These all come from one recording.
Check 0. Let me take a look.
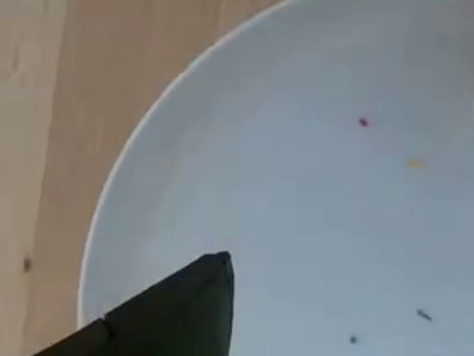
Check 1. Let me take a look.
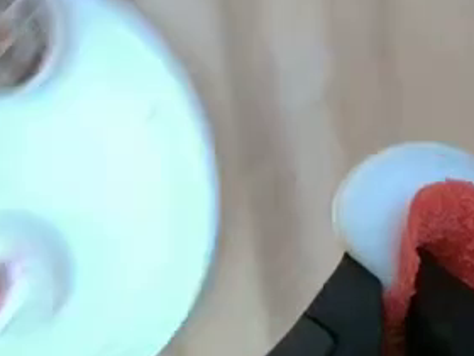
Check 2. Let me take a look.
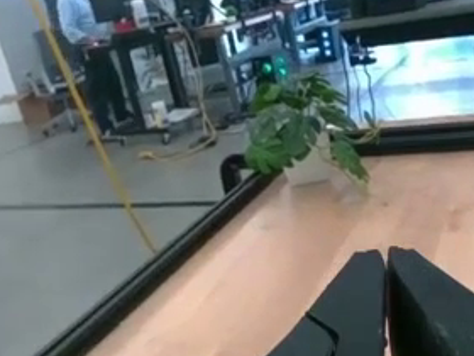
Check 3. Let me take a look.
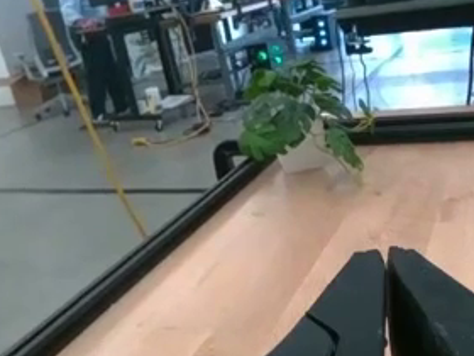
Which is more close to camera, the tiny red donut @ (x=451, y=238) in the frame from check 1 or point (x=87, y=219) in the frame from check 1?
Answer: The tiny red donut @ (x=451, y=238) in the frame from check 1 is the nearer one.
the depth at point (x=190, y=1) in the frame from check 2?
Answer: That's 422.4 cm.
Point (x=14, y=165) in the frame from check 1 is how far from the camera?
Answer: Point (x=14, y=165) in the frame from check 1 sits about 26.7 cm away.
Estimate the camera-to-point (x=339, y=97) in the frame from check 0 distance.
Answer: 14.9 cm.
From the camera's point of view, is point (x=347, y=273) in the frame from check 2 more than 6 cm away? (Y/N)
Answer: Y.
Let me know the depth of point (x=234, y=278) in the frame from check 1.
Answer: Maybe 26.6 cm.
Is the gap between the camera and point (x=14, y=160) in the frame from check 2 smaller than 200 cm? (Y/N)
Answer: N.
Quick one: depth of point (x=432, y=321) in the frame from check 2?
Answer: Approximately 7.2 cm.
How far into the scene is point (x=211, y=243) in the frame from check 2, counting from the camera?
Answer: It's 61.0 cm away.
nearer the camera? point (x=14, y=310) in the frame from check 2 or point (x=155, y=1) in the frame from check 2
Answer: It's point (x=14, y=310) in the frame from check 2.
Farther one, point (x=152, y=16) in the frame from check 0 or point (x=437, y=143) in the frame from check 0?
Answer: Point (x=152, y=16) in the frame from check 0 is further away.
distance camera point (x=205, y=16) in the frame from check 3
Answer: Its depth is about 394.3 cm.
